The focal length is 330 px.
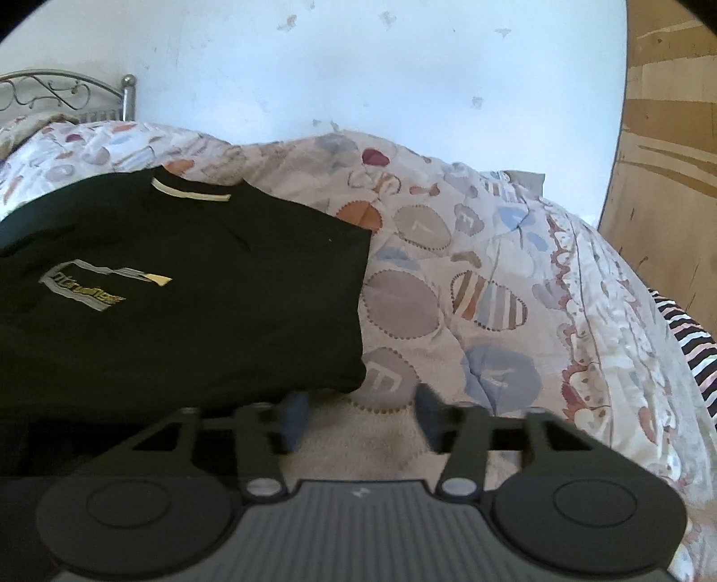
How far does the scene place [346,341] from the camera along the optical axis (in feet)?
0.598

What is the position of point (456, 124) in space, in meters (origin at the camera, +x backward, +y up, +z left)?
(-1.040, 0.686, -0.344)

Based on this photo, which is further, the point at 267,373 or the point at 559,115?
the point at 559,115

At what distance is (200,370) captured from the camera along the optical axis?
168 millimetres

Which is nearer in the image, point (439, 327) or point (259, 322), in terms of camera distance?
point (259, 322)

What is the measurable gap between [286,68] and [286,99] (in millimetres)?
138

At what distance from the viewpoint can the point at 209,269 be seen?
0.276 metres

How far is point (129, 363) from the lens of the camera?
0.553ft

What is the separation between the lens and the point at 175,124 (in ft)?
3.960

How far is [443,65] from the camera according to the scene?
931 mm

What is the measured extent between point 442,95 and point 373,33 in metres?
0.361

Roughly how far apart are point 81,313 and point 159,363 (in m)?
0.136

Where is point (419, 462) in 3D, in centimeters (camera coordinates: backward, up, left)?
(-15.8, -7.8, -2.9)

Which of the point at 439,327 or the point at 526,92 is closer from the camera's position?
the point at 439,327

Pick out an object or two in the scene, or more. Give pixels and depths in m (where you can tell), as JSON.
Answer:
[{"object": "black-and-white striped sheet", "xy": [690, 340]}, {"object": "white quilt", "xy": [471, 287], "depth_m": 0.300}]

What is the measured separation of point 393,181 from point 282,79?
3.452ft

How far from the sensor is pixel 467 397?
0.656 feet

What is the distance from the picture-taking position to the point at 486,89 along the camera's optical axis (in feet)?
3.098
